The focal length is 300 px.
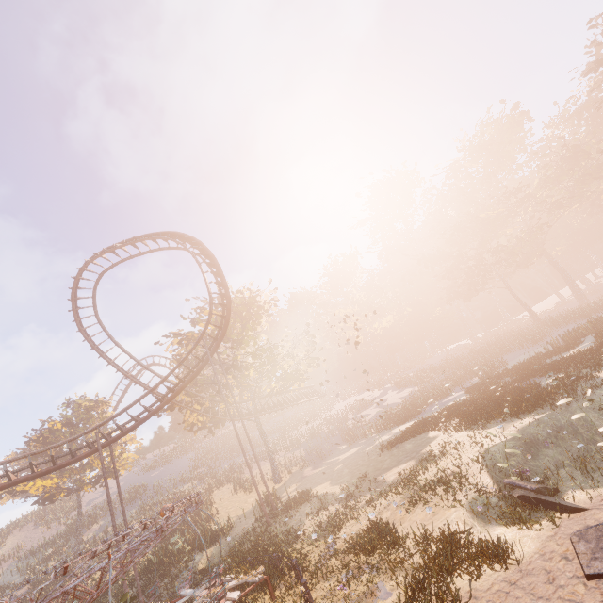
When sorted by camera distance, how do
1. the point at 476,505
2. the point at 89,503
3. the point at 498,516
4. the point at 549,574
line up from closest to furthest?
the point at 549,574 → the point at 498,516 → the point at 476,505 → the point at 89,503

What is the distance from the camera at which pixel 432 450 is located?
1526cm

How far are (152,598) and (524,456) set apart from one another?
15176mm

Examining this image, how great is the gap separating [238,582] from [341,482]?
812cm

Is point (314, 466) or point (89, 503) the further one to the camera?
point (89, 503)

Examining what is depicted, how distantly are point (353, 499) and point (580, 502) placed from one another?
9.77 meters

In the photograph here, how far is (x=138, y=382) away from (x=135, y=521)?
21796 millimetres

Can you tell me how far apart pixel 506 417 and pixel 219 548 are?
59.1 ft

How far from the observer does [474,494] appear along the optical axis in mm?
9594

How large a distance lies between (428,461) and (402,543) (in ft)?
20.6

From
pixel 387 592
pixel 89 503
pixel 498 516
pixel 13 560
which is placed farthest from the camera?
pixel 89 503

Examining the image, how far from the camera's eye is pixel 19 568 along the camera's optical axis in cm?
3194

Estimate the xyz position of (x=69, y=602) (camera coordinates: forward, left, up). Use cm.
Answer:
(2122, 1635, -2119)

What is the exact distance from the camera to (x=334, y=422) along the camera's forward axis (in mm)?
42406

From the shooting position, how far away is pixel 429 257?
5378 centimetres

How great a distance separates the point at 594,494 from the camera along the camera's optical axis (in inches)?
304

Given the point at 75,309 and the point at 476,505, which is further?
the point at 75,309

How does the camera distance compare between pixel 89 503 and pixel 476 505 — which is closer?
pixel 476 505

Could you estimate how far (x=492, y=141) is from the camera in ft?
176

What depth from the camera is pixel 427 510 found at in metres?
10.1

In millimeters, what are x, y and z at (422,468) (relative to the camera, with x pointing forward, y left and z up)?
(13406, -5383, -7436)

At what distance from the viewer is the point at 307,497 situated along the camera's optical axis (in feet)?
58.6

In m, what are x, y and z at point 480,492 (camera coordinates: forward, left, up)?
(9.50, -5.66, -6.01)
